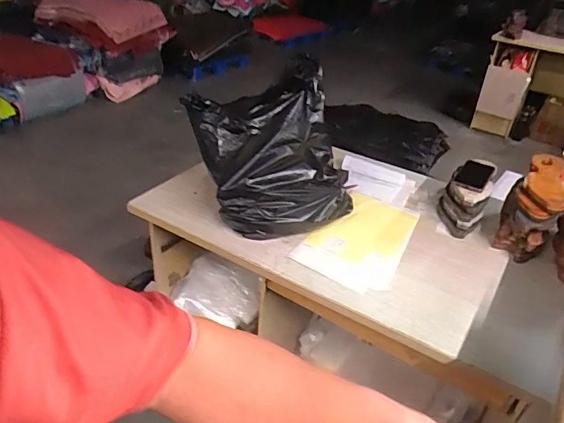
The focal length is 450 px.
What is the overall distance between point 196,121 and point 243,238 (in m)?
0.30

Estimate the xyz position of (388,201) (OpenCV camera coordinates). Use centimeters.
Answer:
(30.1, -2.9, 127.7)

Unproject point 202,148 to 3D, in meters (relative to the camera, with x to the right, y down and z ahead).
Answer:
(-0.186, -0.147, 1.056)

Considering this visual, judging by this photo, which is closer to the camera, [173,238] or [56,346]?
[56,346]

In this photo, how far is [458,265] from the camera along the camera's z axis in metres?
1.06

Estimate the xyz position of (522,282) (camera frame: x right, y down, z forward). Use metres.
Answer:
(0.560, 0.165, 1.050)

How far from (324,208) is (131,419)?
0.91 m

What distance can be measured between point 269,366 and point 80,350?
14.5 cm

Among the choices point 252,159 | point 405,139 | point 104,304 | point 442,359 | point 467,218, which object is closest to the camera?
point 104,304

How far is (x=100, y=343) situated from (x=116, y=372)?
24mm

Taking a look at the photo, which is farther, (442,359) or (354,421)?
(442,359)

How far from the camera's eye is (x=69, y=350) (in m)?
0.27

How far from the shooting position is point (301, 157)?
3.355 ft

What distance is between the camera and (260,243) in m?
1.07

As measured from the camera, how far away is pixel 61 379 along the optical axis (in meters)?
0.27

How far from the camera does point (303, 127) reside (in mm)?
1007

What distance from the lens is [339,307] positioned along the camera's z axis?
3.037ft

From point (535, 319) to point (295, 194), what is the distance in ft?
1.84

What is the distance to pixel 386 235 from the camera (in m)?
1.11

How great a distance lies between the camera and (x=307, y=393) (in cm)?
34.4

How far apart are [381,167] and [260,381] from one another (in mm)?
1152

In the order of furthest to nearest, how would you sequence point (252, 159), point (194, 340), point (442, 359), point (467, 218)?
point (467, 218) → point (252, 159) → point (442, 359) → point (194, 340)

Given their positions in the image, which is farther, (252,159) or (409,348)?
(252,159)
